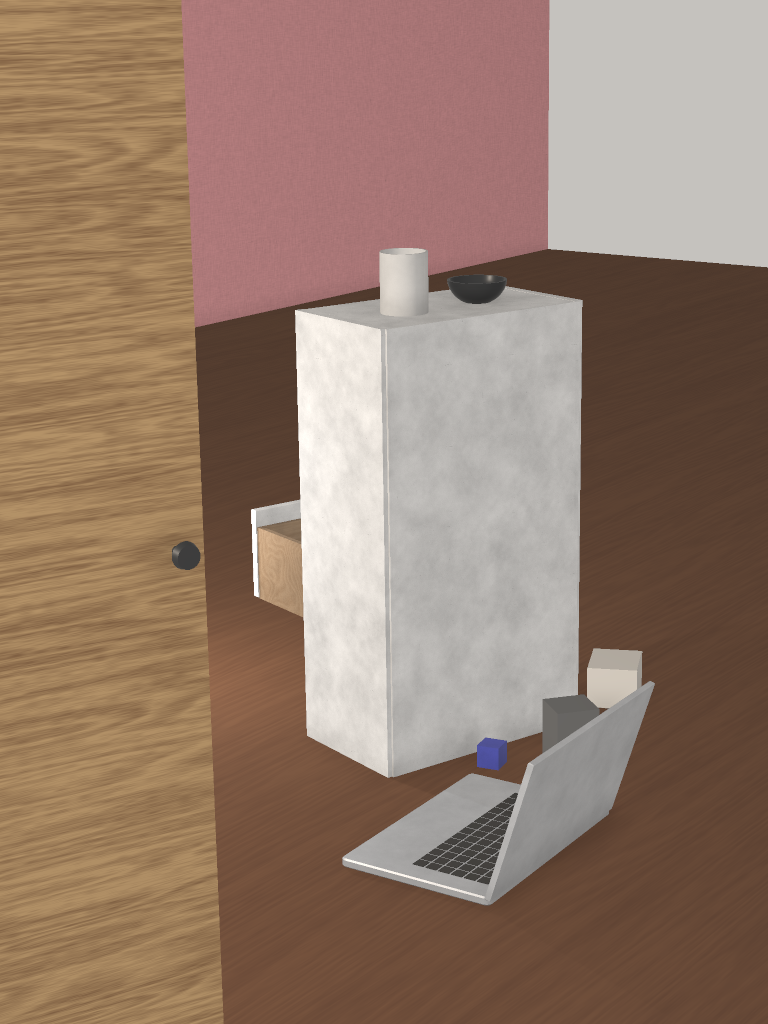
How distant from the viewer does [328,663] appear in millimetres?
2909

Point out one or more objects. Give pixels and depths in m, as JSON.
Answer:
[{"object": "cube", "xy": [491, 753], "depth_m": 2.850}, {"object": "laptop", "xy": [482, 806], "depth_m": 2.702}]

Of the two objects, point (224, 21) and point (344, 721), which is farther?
point (224, 21)

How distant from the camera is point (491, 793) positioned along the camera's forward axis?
274.4 cm

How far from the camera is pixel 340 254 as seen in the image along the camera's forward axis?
694.8 cm

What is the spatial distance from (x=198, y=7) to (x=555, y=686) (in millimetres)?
3787

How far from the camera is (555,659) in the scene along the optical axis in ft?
9.768

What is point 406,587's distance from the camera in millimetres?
2775

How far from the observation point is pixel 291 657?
10.931 feet

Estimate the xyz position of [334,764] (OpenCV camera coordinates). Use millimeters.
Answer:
(-72, 366, 2883)

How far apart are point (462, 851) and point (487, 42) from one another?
5384 millimetres

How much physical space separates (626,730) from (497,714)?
0.362 m

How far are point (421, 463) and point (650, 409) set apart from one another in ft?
8.111

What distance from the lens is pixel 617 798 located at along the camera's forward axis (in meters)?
2.750

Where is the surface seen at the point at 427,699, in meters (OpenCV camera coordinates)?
(0.062, 0.268, 2.842)

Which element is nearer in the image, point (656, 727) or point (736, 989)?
point (736, 989)

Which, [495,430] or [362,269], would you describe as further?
[362,269]

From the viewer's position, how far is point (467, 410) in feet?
9.105
